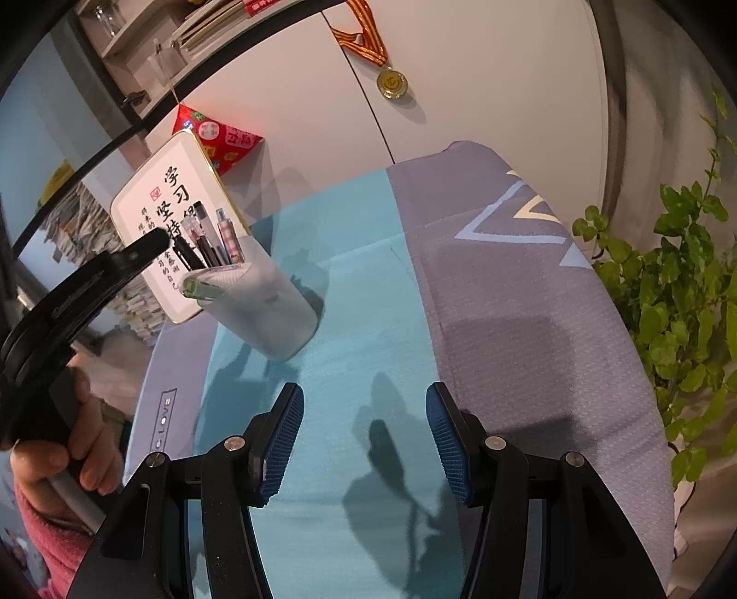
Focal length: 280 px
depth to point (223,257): 21.9 centimetres
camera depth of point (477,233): 25.2 centimetres
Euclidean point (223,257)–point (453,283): 19.8 centimetres
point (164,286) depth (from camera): 34.9 centimetres
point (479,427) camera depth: 8.5 centimetres
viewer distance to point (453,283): 23.1 centimetres
